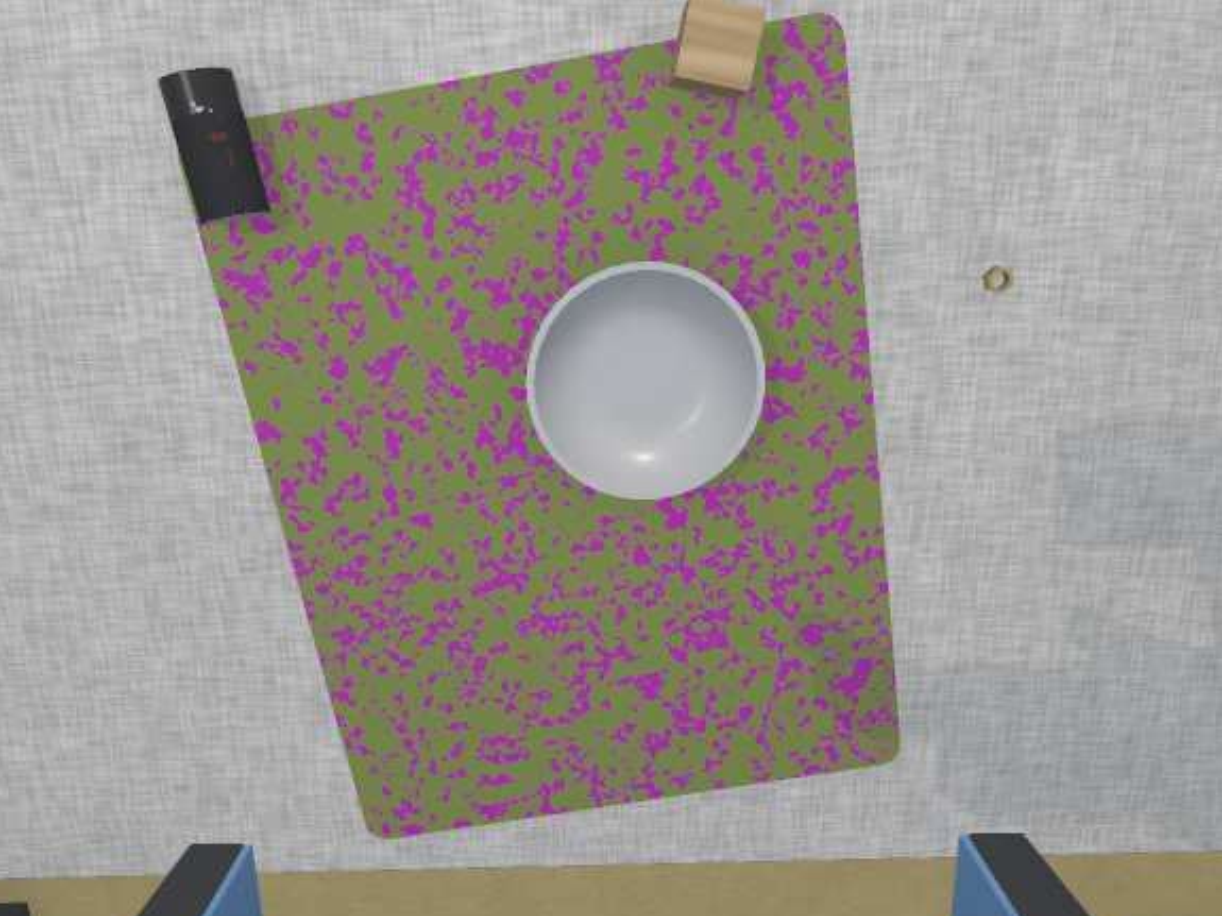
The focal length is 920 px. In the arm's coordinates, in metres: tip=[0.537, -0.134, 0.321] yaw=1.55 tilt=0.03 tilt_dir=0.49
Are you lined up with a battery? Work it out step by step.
Battery: at (215, 145)
Going straight down, the gripper lands at: (586, 416)
Offset right in the picture ≈ -0.130 m
Offset up in the picture ≈ 0.104 m
Picture right, in the arm's axes = (cos(yaw), sin(yaw)) = (cos(1.55), sin(1.55)) = (0.021, 1.000)
Picture up, in the arm's axes = (-sin(yaw), cos(yaw)) = (-1.000, 0.021)
Move = offset right * picture right + offset up * picture up = -0.130 * (0.021, 1.000) + 0.104 * (-1.000, 0.021) = (-0.107, -0.128) m
Goal = tip + move = (0.537, -0.134) + (-0.107, -0.128) = (0.430, -0.262) m
Distance to move = sqrt((-0.107)^2 + (-0.128)^2) = 0.167 m
Lined up (within 0.02 m)? 0.167 >= 0.02, so no
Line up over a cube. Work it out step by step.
Cube: at (717, 47)
Going straight down, the gripper lands at: (586, 416)
Offset right in the picture ≈ 0.047 m
Offset up in the picture ≈ 0.133 m
Picture right, in the arm's axes = (cos(yaw), sin(yaw)) = (cos(1.55), sin(1.55)) = (0.021, 1.000)
Picture up, in the arm's axes = (-sin(yaw), cos(yaw)) = (-1.000, 0.021)
Move = offset right * picture right + offset up * picture up = 0.047 * (0.021, 1.000) + 0.133 * (-1.000, 0.021) = (-0.132, 0.050) m
Goal = tip + move = (0.537, -0.134) + (-0.132, 0.050) = (0.405, -0.084) m
Distance to move = sqrt((-0.132)^2 + 0.050^2) = 0.141 m
Lined up before the move (within 0.02 m)? 0.141 >= 0.02, so no
